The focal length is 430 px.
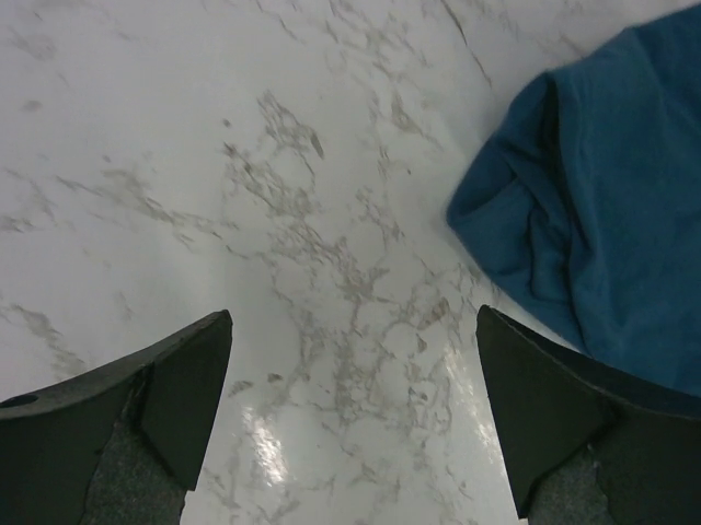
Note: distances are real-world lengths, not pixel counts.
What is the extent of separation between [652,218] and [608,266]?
44 mm

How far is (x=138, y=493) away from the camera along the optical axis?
0.281 feet

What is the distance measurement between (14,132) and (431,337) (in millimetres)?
295

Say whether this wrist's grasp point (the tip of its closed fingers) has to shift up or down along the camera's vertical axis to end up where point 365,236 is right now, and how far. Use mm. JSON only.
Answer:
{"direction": "up", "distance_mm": 36}

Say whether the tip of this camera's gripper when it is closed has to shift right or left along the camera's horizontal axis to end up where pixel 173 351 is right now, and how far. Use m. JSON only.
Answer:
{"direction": "left", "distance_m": 0.042}

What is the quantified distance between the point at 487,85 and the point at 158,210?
9.56 inches

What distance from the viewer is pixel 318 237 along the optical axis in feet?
0.905

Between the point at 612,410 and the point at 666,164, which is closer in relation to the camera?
the point at 612,410

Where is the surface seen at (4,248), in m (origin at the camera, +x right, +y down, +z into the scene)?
(-0.213, -0.009, 0.257)

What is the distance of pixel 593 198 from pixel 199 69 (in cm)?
26.3

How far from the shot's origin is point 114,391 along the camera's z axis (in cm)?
7.9

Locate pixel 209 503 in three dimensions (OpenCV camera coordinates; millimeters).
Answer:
(-83, 135, 240)

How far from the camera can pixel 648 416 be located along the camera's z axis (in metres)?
0.061

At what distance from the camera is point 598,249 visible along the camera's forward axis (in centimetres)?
23.7

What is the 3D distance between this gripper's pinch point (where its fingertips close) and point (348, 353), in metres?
0.120

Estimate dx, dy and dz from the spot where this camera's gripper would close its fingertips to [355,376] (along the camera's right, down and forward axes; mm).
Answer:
(1, 50, 112)

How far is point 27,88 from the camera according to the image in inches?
10.92

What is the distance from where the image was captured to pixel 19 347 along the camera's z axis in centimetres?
24.7

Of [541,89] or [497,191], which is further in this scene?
[497,191]

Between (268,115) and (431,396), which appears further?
(268,115)

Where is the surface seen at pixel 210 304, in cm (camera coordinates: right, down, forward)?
(-8.9, 2.5, 26.2)

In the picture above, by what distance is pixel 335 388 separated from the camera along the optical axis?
0.848 ft

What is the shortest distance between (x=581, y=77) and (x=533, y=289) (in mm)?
120

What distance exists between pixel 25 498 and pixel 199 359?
0.058m

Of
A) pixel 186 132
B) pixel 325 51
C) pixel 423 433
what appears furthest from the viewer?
pixel 325 51

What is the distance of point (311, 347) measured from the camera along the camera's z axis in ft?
0.860

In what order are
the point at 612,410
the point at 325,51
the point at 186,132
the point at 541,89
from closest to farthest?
the point at 612,410
the point at 541,89
the point at 186,132
the point at 325,51
